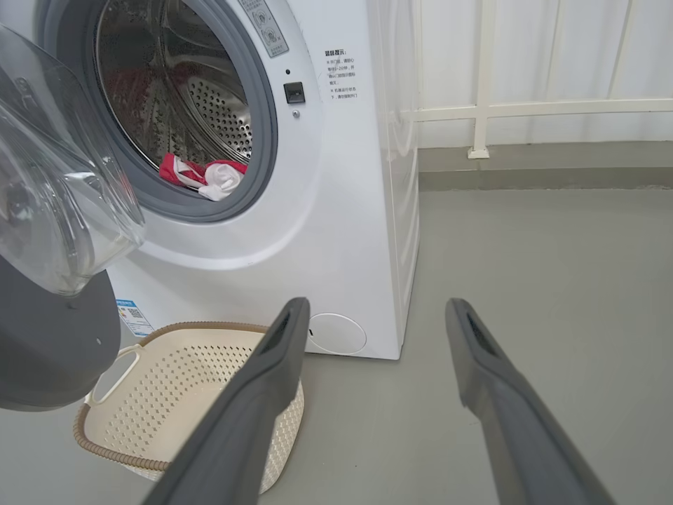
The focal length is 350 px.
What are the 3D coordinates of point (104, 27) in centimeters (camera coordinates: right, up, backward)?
(-33.2, 32.2, -50.8)

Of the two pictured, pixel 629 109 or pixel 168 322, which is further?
pixel 629 109

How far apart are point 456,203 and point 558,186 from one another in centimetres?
32.8

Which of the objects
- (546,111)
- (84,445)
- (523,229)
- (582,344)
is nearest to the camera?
(84,445)

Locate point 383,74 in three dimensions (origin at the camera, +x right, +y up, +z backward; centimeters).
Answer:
(5.1, 19.1, -37.0)

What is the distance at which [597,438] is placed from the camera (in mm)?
445

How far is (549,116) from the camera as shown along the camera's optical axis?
1117mm

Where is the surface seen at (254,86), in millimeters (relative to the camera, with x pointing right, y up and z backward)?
(-92, 187, -399)

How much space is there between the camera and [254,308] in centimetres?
60.9

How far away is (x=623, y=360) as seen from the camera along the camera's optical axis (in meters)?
0.53

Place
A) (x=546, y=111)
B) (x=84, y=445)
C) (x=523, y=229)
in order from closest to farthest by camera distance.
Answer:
1. (x=84, y=445)
2. (x=523, y=229)
3. (x=546, y=111)

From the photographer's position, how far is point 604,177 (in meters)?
0.97

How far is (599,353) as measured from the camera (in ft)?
1.79

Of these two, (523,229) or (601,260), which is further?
(523,229)

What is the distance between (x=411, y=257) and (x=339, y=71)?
0.43 metres

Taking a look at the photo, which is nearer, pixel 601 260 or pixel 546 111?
pixel 601 260

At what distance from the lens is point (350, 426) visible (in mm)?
538

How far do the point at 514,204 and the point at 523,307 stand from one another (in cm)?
43.3

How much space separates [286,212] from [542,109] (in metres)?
0.95

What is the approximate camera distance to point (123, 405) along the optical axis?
1.778 ft

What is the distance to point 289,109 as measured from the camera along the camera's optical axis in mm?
407

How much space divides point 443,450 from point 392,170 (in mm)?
394

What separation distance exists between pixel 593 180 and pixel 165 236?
1.14m
